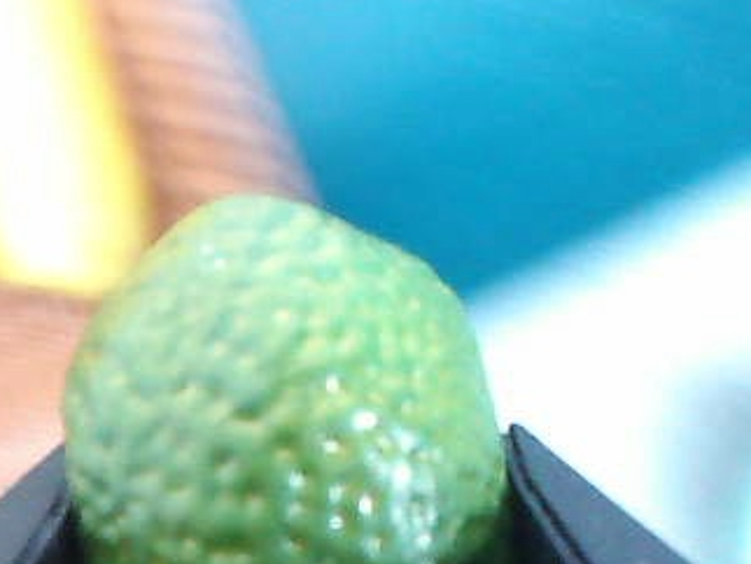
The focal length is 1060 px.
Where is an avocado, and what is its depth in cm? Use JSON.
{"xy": [285, 518], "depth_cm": 8.8}
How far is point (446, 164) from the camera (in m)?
0.341
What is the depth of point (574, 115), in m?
0.353
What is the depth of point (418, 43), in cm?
35.2
